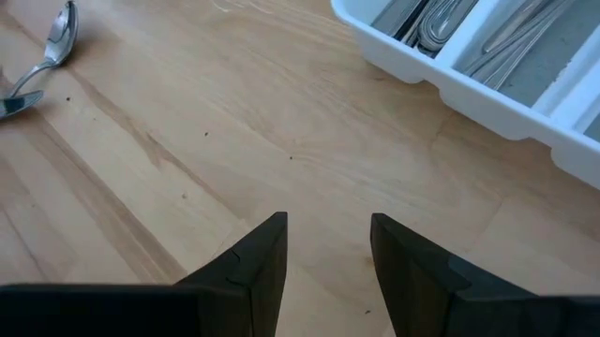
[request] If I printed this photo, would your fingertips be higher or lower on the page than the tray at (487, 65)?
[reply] lower
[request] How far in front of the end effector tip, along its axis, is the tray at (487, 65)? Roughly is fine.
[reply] ~3 inches
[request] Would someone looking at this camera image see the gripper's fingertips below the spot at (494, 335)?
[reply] no
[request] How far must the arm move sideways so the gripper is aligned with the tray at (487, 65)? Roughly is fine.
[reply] 3 inches right
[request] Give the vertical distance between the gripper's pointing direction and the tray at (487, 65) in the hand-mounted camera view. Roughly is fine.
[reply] 2 inches up
